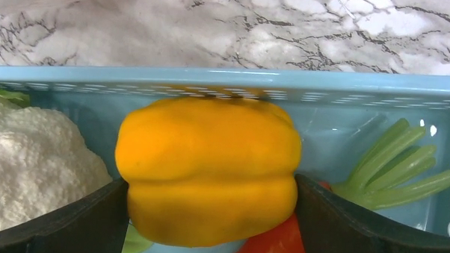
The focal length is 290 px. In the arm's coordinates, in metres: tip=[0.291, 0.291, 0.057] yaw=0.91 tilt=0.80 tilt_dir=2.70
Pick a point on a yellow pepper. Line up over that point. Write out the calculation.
Yellow pepper: at (208, 164)
Spot straight below the gripper: (212, 182)
Error right in the image ≈ 0.008 m
Error up in the image ≈ 0.015 m
Image right, in the arm's axes = (cos(yaw), sin(yaw)) = (cos(0.91), sin(0.91)) = (0.614, 0.790)
Image up, in the arm's axes = (-sin(yaw), cos(yaw)) = (-0.790, 0.614)
Move = error right * image right + error up * image up = 0.008 * (0.614, 0.790) + 0.015 * (-0.790, 0.614) = (-0.007, 0.016) m
New position = tip + move = (0.291, 0.291) + (-0.007, 0.016) = (0.284, 0.307) m
Length of the move = sqrt((-0.007)^2 + 0.016^2) = 0.017 m
Lined up before the move (within 0.02 m)? 0.017 < 0.02, so yes
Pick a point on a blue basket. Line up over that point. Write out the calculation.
Blue basket: at (340, 111)
Spot straight below the gripper: (212, 182)
Error right in the image ≈ 0.066 m
Error up in the image ≈ 0.036 m
Image right, in the arm's axes = (cos(yaw), sin(yaw)) = (cos(0.91), sin(0.91)) = (0.614, 0.790)
Image up, in the arm's axes = (-sin(yaw), cos(yaw)) = (-0.790, 0.614)
Move = error right * image right + error up * image up = 0.066 * (0.614, 0.790) + 0.036 * (-0.790, 0.614) = (0.012, 0.074) m
New position = tip + move = (0.291, 0.291) + (0.012, 0.074) = (0.303, 0.365) m
Length of the move = sqrt(0.012^2 + 0.074^2) = 0.075 m
Lined up before the move (within 0.02 m)? 0.075 >= 0.02, so no
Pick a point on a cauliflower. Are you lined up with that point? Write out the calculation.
Cauliflower: at (39, 168)
Spot straight below the gripper: (212, 182)
Error right in the image ≈ -0.070 m
Error up in the image ≈ 0.012 m
Image right, in the arm's axes = (cos(yaw), sin(yaw)) = (cos(0.91), sin(0.91)) = (0.614, 0.790)
Image up, in the arm's axes = (-sin(yaw), cos(yaw)) = (-0.790, 0.614)
Move = error right * image right + error up * image up = -0.070 * (0.614, 0.790) + 0.012 * (-0.790, 0.614) = (-0.052, -0.048) m
New position = tip + move = (0.291, 0.291) + (-0.052, -0.048) = (0.239, 0.243) m
Length of the move = sqrt((-0.052)^2 + (-0.048)^2) = 0.071 m
Lined up (within 0.02 m)? 0.071 >= 0.02, so no
